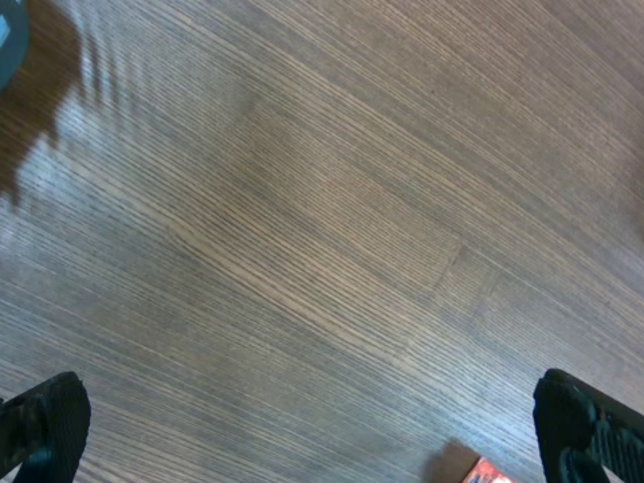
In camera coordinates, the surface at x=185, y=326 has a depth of 0.246 m.
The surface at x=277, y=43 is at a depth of 0.264 m.
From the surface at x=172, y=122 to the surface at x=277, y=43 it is 0.080 m.
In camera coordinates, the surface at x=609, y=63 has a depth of 0.335 m.
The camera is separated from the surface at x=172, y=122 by 0.246 m.
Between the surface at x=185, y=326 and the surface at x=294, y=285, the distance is 0.067 m.
